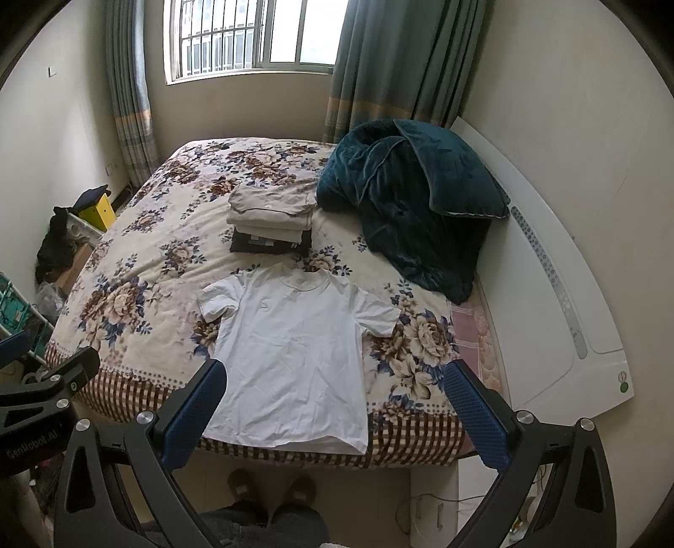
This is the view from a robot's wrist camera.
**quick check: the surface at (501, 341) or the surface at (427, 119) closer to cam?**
the surface at (501, 341)

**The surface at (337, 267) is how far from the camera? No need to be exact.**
~717mm

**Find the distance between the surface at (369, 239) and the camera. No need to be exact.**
~777mm

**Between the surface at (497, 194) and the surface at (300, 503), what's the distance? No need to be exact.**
~1096mm

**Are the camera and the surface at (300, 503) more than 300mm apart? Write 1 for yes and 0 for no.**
1

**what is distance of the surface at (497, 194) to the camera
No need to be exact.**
~671mm

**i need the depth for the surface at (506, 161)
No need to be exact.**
~682mm

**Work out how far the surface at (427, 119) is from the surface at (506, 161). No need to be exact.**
~622mm

